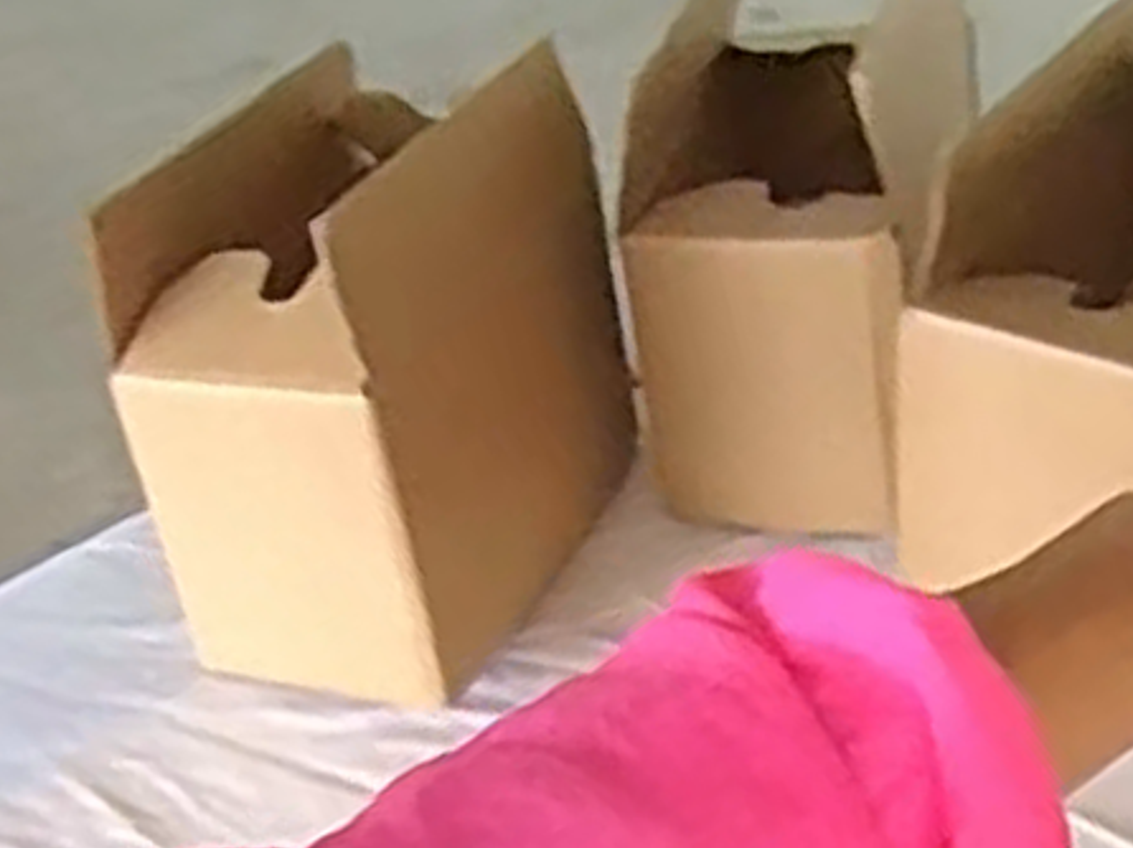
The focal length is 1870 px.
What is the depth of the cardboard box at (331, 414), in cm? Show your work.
Edges: (344, 44), (344, 698)
Real size: about 22.6 cm
Size in pixels = 698 - 44 = 654 px
Depth = focal length * real size / size in pixels = 1870 * 22.6 / 654 = 64.6 cm
